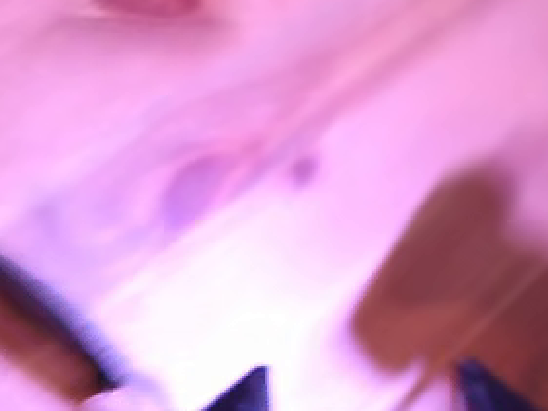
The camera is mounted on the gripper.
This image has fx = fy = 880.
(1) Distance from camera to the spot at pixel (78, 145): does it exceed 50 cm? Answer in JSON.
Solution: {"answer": false}
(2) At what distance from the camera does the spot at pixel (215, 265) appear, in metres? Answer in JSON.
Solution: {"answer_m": 0.309}
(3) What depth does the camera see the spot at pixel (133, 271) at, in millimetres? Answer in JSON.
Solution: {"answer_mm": 302}
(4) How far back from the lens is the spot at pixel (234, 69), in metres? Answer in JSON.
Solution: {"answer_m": 0.337}
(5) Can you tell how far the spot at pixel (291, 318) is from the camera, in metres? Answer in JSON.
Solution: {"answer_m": 0.310}
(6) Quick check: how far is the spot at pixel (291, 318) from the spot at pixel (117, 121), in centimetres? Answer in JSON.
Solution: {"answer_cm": 9.3}
